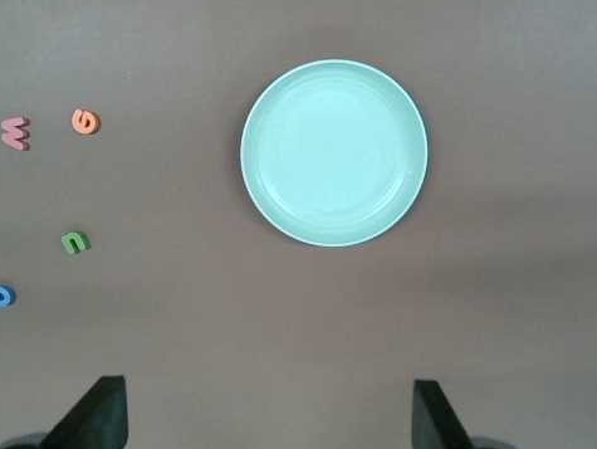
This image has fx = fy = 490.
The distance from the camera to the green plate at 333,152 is 0.534 m.
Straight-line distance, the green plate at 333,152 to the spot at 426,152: 0.100 m.
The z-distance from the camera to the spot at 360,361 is 0.602 m.
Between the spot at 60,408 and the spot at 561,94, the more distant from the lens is the spot at 60,408.
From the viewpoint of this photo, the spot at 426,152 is 0.510 m away.
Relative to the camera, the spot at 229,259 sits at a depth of 0.573 m.
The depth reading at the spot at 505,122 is 0.525 m.
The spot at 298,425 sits 0.628 m from the camera.
